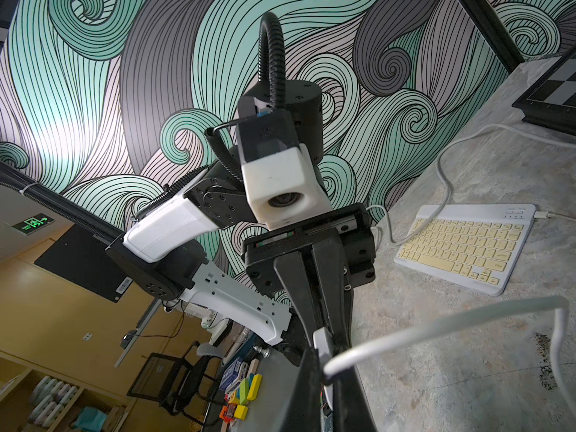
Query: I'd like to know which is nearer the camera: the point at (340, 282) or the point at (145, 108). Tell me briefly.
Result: the point at (340, 282)
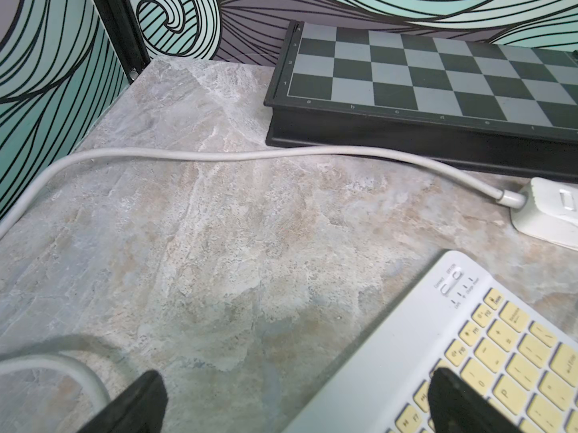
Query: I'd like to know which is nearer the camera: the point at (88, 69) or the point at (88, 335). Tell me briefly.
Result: the point at (88, 335)
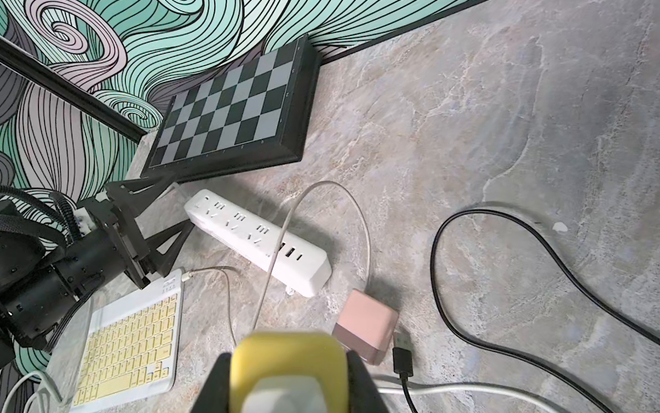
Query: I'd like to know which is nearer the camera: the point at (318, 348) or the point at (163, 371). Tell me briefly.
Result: the point at (318, 348)
